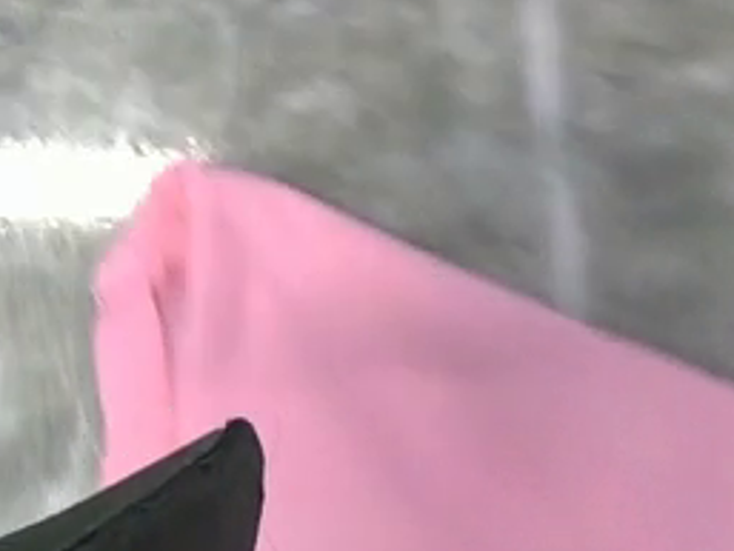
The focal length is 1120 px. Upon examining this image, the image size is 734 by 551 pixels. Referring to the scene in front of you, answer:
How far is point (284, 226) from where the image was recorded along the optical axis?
246 millimetres

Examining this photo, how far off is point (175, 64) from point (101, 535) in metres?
0.149

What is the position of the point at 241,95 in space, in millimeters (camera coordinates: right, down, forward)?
(-25, -37, 244)

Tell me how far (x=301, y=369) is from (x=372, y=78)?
0.211ft

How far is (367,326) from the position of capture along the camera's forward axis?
248 millimetres

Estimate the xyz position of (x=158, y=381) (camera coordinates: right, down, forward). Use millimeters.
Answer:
(-43, 23, 246)

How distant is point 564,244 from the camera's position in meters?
0.250

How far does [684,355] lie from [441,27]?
93mm

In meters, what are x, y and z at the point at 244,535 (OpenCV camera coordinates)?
(-0.016, 0.034, 0.150)

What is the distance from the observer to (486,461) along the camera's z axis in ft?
0.827

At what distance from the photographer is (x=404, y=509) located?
252 mm

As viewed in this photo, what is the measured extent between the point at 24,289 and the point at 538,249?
10.7 centimetres

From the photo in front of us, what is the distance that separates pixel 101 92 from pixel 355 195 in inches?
2.15

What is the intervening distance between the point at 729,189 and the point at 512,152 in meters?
0.052

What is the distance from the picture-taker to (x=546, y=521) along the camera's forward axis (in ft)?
0.834

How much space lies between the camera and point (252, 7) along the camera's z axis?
243 mm

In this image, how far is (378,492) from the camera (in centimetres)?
25.1

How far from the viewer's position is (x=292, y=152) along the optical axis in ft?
0.804
